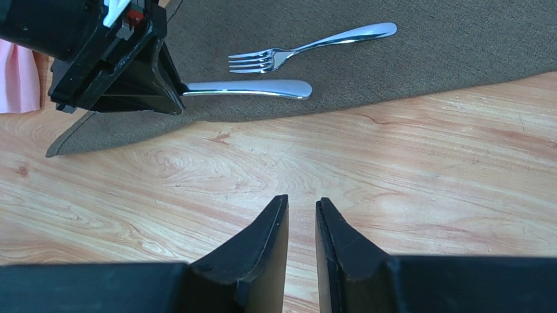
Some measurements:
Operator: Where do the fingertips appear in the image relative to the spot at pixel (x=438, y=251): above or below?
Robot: The fingertips appear above the spot at pixel (x=438, y=251) in the image.
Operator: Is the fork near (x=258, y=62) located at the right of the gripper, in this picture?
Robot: No.
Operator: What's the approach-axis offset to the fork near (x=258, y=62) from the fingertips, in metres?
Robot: That'd be 0.22 m.
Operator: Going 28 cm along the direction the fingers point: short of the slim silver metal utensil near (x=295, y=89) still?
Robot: No.
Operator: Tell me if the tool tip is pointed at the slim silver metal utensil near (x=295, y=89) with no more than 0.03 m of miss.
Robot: No.
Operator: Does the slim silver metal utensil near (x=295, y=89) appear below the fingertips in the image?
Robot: No.
